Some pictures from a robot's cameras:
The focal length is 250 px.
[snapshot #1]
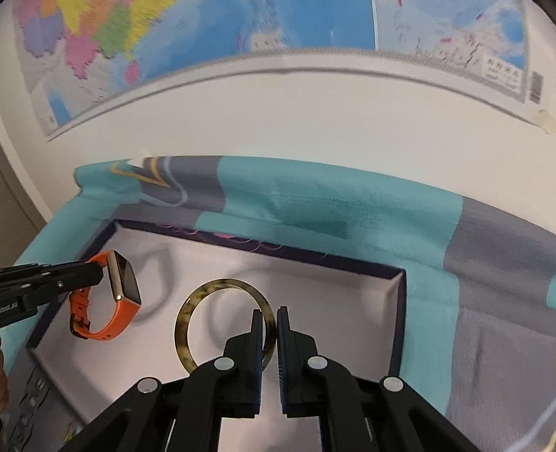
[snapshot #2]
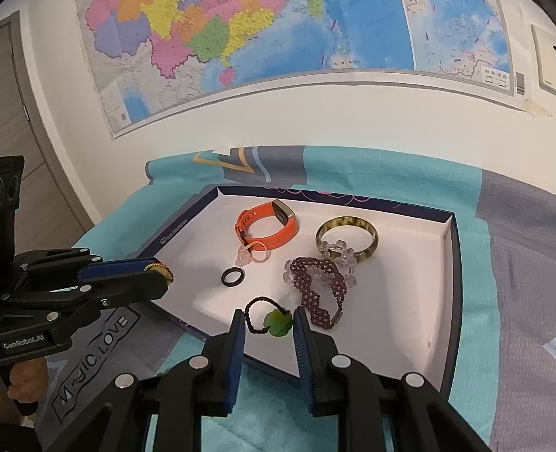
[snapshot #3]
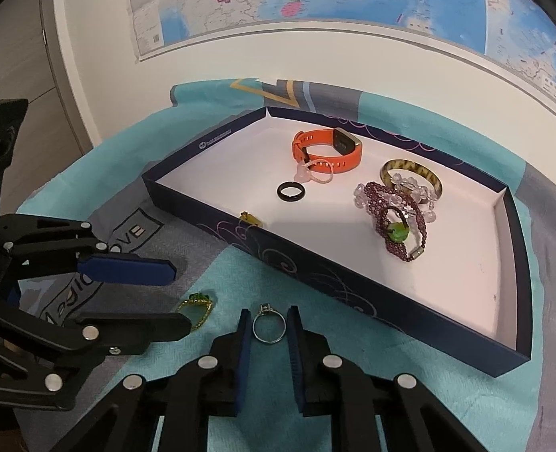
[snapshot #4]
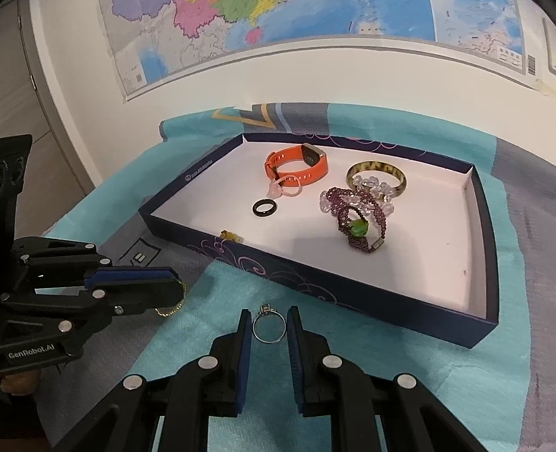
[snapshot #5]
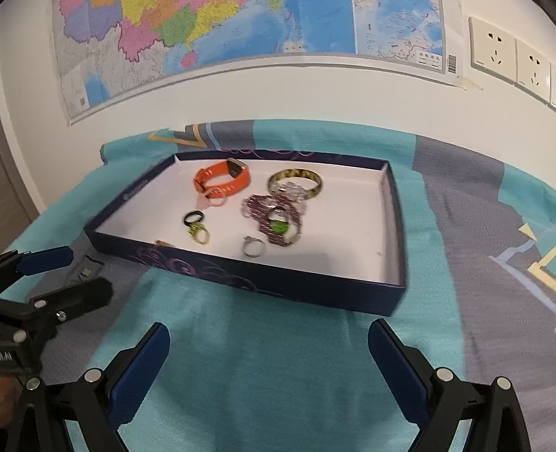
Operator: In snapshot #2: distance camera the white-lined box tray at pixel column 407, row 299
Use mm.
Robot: approximately 168 mm
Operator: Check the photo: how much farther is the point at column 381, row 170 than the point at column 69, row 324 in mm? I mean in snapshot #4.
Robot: approximately 178 mm
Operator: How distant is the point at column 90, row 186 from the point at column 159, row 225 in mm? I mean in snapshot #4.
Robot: approximately 1350 mm
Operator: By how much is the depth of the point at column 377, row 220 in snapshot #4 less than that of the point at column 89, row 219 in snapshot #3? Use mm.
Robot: 28 mm
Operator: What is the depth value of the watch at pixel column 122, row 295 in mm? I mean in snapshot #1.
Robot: approximately 125 mm
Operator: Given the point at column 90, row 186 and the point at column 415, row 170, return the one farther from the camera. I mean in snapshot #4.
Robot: the point at column 90, row 186
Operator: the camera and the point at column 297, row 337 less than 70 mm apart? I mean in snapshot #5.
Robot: no
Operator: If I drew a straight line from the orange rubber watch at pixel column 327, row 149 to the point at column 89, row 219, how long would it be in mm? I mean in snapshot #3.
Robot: approximately 260 mm
